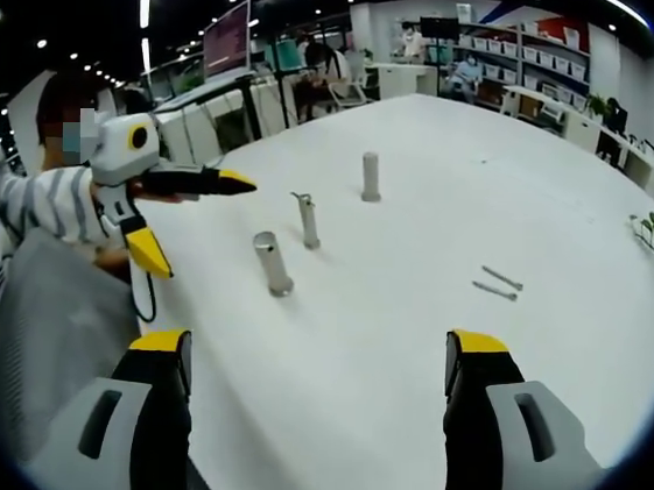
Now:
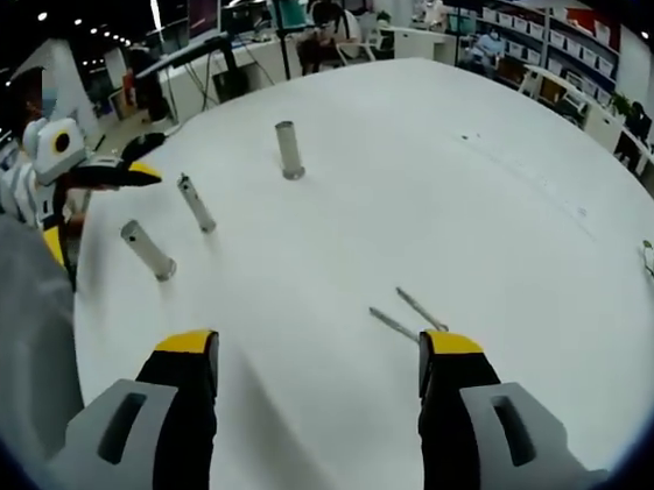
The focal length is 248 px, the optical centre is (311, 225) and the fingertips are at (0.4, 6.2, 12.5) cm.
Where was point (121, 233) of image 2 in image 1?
[253, 243]
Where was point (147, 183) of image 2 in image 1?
[238, 191]
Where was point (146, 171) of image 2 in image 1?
[238, 178]
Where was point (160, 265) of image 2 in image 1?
[282, 280]
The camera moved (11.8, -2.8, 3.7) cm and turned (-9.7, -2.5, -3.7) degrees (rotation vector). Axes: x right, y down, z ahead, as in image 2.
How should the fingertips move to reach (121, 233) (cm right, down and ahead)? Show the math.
In image 1: (253, 243)
Lens distortion: too large to triangulate
Depth ≈ 15.8 cm
Right of the camera ≈ -15.3 cm
Down from the camera ≈ 0.6 cm
Offset = (right, down, depth) − fingertips = (-15.3, 0.6, 15.8) − (0.4, 6.2, 12.5) = (-15.7, -5.6, 3.3) cm
Between the fingers? no
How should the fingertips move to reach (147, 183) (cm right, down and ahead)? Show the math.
In image 1: (238, 191)
Lens distortion: too large to triangulate
Depth ≈ 25.0 cm
Right of the camera ≈ -19.8 cm
Down from the camera ≈ -5.1 cm
Offset = (right, down, depth) − fingertips = (-19.8, -5.1, 25.0) − (0.4, 6.2, 12.5) = (-20.2, -11.3, 12.5) cm
Between the fingers? no
